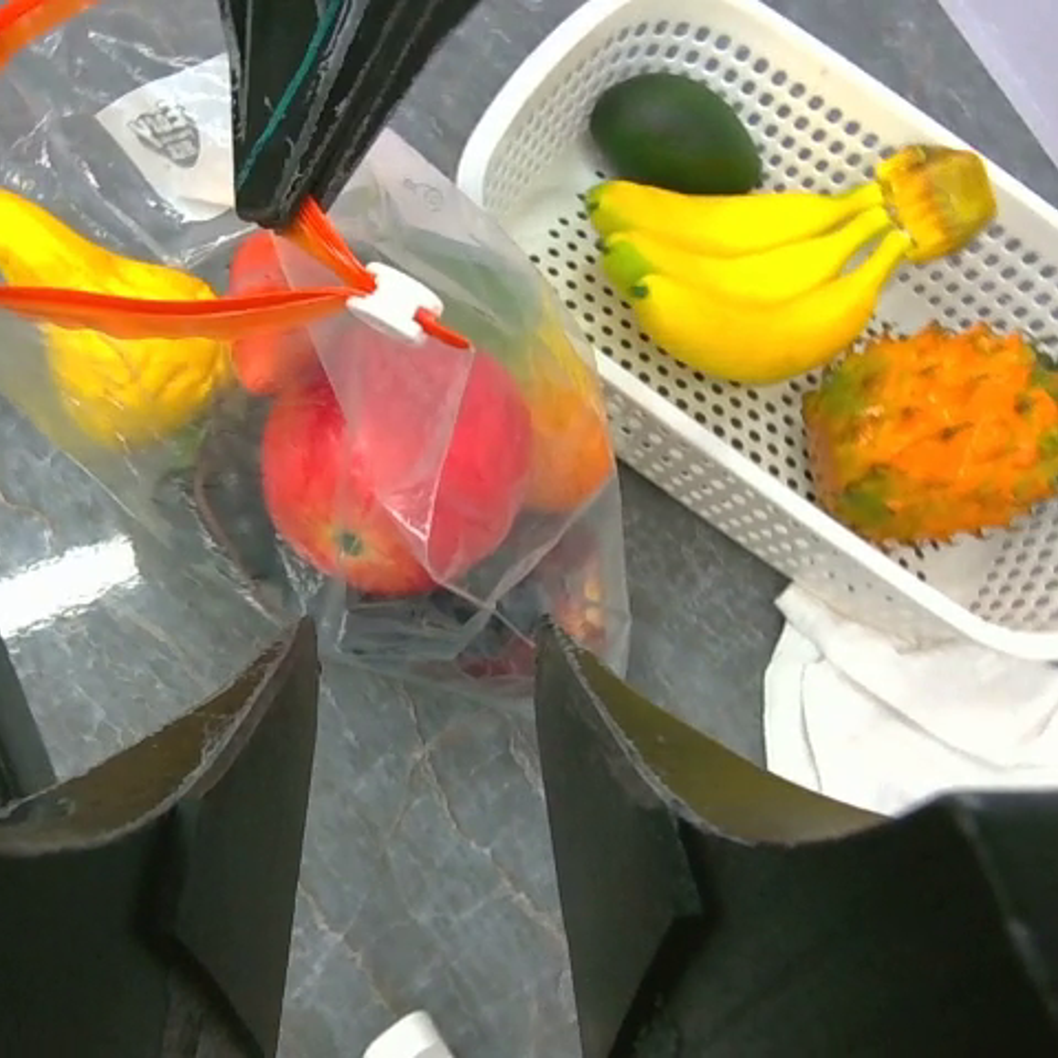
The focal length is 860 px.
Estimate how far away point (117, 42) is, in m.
0.451
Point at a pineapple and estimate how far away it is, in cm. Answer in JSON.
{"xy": [948, 430], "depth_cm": 35.9}
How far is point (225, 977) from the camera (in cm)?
8.1
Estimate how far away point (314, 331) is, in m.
0.173
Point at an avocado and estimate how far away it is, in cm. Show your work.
Pixel: (677, 133)
Edge pixels: (589, 131), (746, 131)
Size in the image = 746 − 589 = 157 px
True size ≈ 8.3 cm
Distance = focal length × true size ÷ size in the image = 860 × 8.3 ÷ 157 = 45.5 cm
